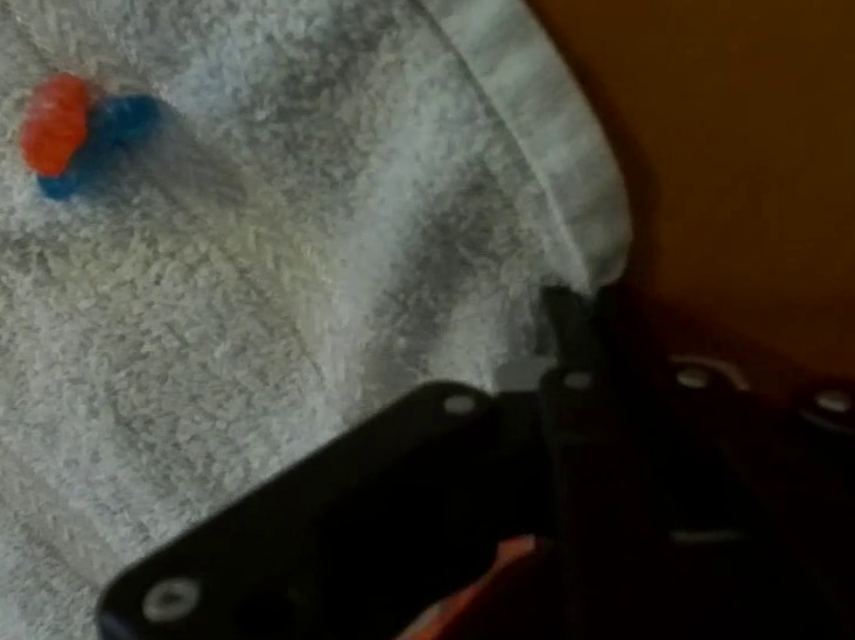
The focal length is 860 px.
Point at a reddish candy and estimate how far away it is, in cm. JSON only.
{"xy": [51, 135], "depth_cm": 16.0}
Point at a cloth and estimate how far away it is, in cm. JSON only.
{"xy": [9, 372], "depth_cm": 19.6}
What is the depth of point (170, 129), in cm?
16.9
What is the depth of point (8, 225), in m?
0.180
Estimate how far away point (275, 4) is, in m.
0.157
